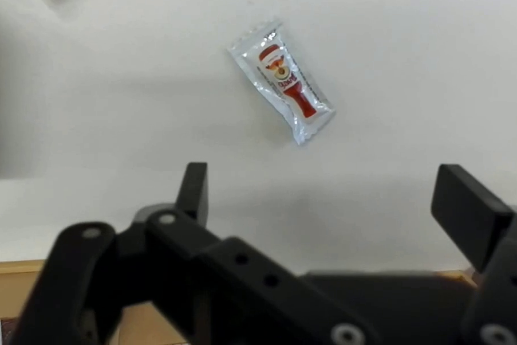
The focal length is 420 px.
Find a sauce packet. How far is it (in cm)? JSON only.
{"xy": [283, 82], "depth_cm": 29.7}
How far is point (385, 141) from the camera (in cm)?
33.6
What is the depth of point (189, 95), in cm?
28.9
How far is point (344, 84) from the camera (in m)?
0.31
